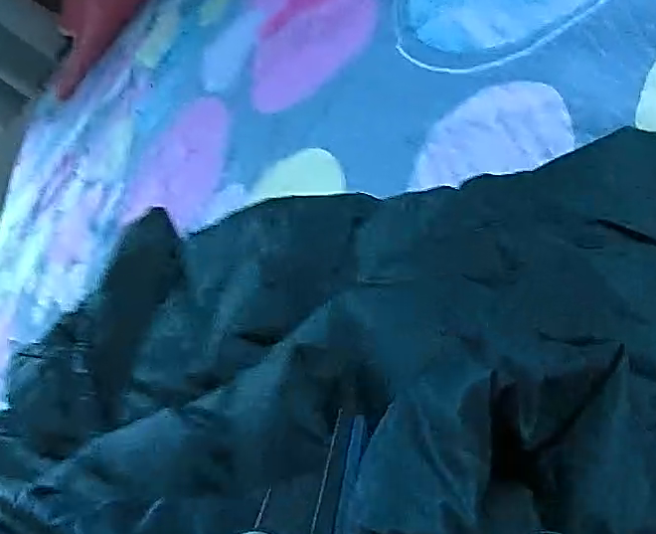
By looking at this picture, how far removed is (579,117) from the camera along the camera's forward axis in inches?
7.46

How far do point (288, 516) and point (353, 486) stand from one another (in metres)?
0.012

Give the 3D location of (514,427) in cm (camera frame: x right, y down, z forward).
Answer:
(3.6, 3.2, 11.4)

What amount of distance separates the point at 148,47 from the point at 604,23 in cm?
75.0

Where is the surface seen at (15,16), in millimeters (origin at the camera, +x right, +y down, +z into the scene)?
(-919, -713, 1489)

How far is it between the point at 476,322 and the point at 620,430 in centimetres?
4.1

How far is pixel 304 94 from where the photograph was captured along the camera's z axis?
0.352 meters

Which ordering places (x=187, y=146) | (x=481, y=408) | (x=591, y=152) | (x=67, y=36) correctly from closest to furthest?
(x=481, y=408) → (x=591, y=152) → (x=187, y=146) → (x=67, y=36)

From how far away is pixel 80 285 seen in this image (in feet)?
1.700

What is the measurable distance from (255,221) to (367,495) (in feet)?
0.645

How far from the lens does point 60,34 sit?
155.2cm

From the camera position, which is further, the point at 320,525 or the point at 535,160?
the point at 535,160

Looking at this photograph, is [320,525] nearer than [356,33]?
Yes

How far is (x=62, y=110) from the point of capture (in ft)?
4.212

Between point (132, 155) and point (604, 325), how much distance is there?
0.528 metres

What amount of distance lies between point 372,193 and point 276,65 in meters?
0.187

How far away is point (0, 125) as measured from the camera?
1.836 m

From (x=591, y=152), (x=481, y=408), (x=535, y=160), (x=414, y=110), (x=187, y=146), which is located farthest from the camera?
(x=187, y=146)

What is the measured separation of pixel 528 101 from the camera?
212 mm

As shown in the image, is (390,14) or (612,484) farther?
(390,14)

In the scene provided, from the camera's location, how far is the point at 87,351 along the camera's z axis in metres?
0.323

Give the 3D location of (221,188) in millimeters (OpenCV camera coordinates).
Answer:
(-68, -49, 379)

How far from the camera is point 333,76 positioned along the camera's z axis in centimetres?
33.6
